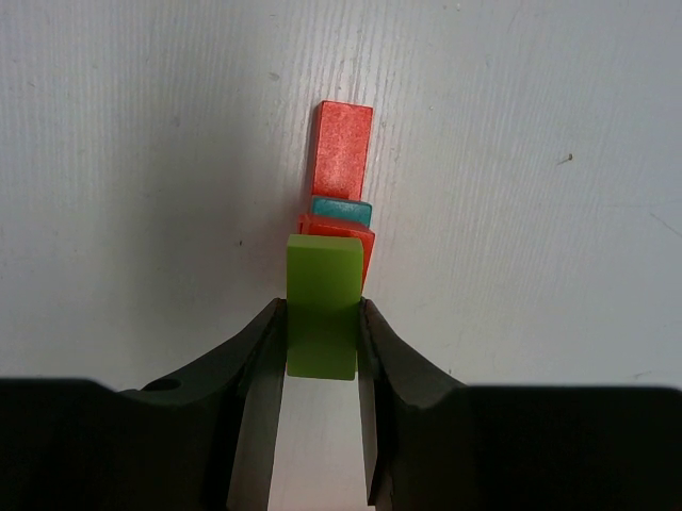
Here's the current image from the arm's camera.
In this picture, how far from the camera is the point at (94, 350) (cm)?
23.7 cm
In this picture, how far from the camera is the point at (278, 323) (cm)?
12.1 cm
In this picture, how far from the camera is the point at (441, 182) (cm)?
24.0 cm
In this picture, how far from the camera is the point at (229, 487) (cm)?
7.0 cm
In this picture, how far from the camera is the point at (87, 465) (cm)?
3.5 cm
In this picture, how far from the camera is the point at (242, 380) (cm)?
8.0 cm
